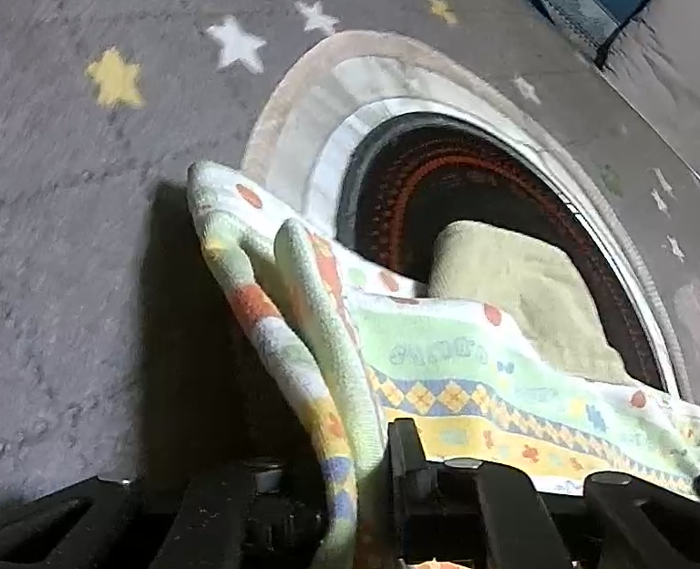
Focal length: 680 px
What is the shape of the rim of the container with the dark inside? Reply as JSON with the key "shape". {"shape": "round"}
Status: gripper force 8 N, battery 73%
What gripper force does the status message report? 8 N
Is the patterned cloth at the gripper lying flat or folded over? folded over
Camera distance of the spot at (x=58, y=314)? Roughly 15.2cm.
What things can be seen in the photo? a patterned cloth, a pale yellow cloth, a round basket-like container, a grey star-patterned carpet, black gripper parts
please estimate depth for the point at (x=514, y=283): Roughly 26.9cm.
